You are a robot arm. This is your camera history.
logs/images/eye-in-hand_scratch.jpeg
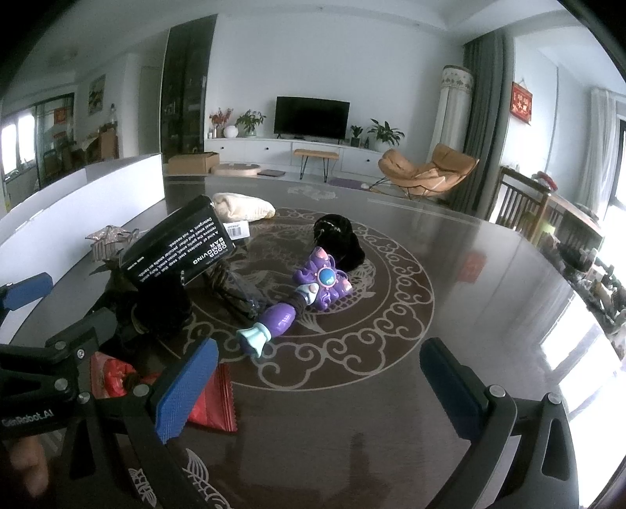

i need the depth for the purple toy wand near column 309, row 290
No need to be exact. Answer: roughly 0.21 m
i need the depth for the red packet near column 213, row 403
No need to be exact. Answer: roughly 0.13 m
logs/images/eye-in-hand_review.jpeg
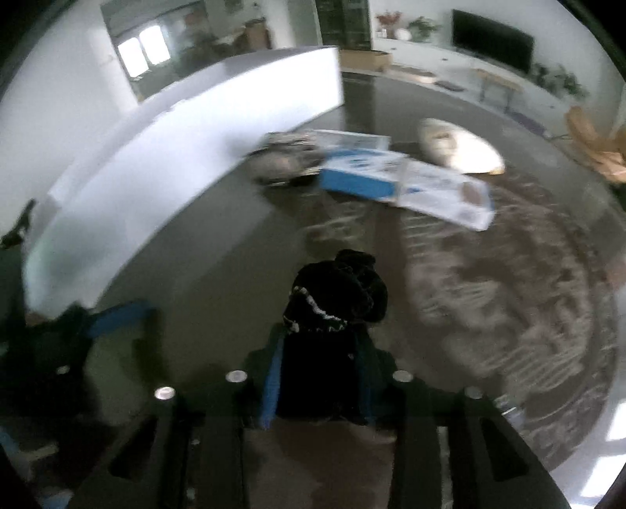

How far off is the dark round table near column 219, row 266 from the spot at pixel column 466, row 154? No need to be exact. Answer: roughly 0.23 m
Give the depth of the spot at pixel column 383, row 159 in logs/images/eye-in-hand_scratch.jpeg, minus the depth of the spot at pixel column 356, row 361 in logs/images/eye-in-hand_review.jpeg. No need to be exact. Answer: 1.79 m
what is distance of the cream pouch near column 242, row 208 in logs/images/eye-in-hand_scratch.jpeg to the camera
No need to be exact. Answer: roughly 0.33 m
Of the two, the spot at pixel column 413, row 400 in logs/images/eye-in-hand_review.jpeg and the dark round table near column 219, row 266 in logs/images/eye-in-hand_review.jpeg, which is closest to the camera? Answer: the spot at pixel column 413, row 400 in logs/images/eye-in-hand_review.jpeg
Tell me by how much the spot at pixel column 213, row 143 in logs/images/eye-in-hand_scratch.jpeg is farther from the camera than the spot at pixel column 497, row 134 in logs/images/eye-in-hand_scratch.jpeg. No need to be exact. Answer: roughly 0.97 m
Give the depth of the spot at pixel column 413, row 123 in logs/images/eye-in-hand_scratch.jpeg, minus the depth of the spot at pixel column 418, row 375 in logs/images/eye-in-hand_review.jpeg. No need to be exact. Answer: 2.27 m
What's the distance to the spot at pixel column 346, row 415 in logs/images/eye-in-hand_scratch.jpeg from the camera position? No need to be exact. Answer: roughly 0.14 m
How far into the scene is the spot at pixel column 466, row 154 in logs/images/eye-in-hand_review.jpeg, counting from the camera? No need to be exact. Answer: roughly 0.17 m
